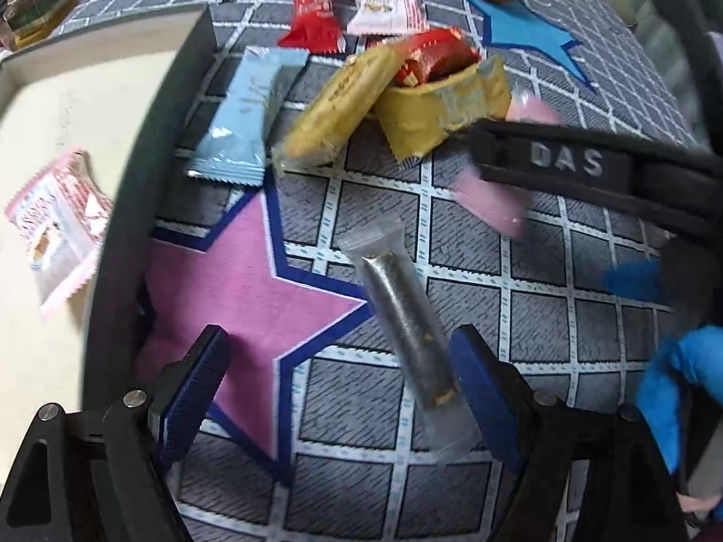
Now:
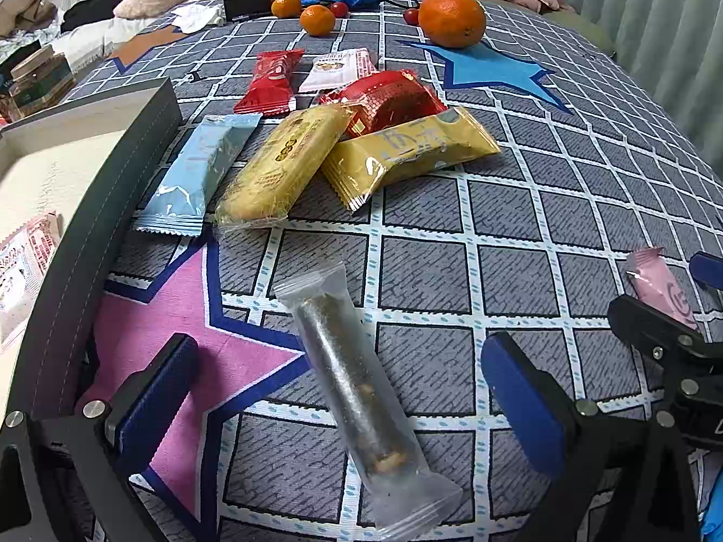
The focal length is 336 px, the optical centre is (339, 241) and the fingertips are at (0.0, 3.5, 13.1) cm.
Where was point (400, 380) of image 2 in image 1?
[444, 328]
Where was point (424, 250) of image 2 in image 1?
[466, 214]
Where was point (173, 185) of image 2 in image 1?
[227, 128]
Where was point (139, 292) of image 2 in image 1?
[195, 241]
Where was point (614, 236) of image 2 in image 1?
[616, 222]
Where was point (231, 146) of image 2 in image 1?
[281, 86]
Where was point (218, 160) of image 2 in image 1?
[272, 102]
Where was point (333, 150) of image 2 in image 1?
[388, 102]
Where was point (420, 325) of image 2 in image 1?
[461, 282]
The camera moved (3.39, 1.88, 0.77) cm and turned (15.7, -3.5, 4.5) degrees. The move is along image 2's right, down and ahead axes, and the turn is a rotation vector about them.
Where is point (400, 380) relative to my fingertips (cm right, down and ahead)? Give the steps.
Same point in image 1: (444, 328)
Lens distortion: small
Corrected for the turn = (444, 328) rotated by (-15.7, 3.5, -4.5) degrees = (493, 429)
Parallax in x = 493 - 400 = 93 px
Pixels from centre = 493 - 339 = 154 px
Depth = (focal length · move right - pixels from centre · move ahead) / parallax = (336 · 3.39 - 154 · 0.77) / 93 = (1139.04 - 118.58) / 93 = 1020.46 / 93 = 11.0 cm
Right of the camera ≈ 2.1 cm
Down from the camera ≈ 4.9 cm
From the fingertips = (right, down, depth) - fingertips = (2.1, 4.9, 11.0) - (0.0, 3.5, 13.1) = (2.1, 1.4, -2.1) cm
Between the fingers? maybe
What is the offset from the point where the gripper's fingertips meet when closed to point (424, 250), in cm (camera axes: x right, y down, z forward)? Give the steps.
Same point in image 1: (466, 214)
Lens distortion: too large to triangulate
Depth ≈ 13.7 cm
Right of the camera = (x - centre x) · depth / focal length = (424 - 339) · 13.7 / 336 = 3.5 cm
Down from the camera = (y - centre y) · depth / focal length = (250 - 241) · 13.7 / 336 = 0.4 cm
From the fingertips = (right, down, depth) - fingertips = (3.5, 0.4, 13.7) - (0.0, 3.5, 13.1) = (3.5, -3.1, 0.6) cm
Between the fingers? no
